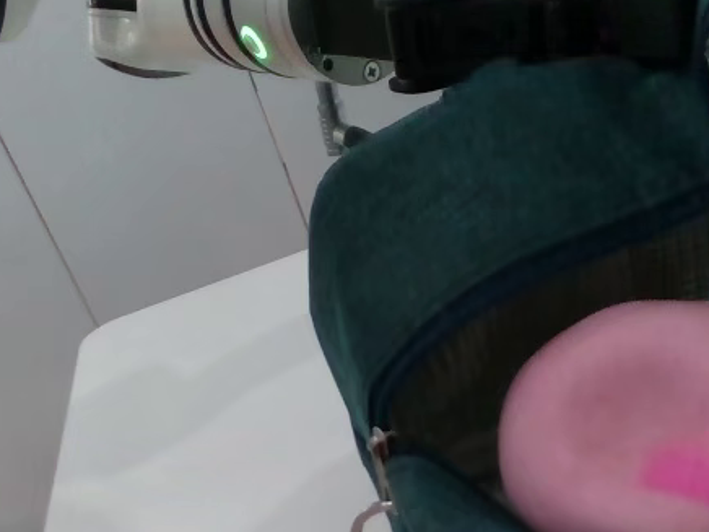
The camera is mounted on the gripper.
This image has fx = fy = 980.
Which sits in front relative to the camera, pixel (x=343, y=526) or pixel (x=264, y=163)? Pixel (x=343, y=526)
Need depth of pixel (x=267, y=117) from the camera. 1.50 m
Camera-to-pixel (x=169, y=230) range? 1.57 m
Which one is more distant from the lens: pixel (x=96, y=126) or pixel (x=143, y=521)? Pixel (x=96, y=126)
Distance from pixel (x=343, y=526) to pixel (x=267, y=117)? 1.12 m
